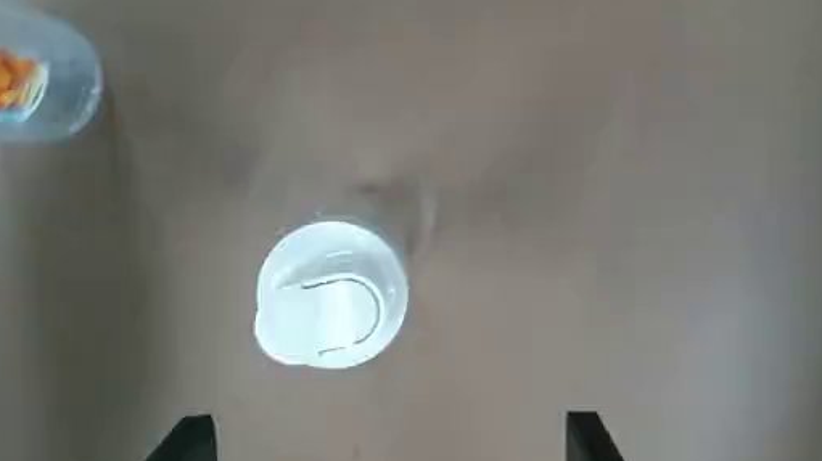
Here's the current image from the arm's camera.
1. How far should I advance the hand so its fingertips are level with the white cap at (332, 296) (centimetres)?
6 cm
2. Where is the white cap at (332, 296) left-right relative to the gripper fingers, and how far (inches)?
left by 1 in
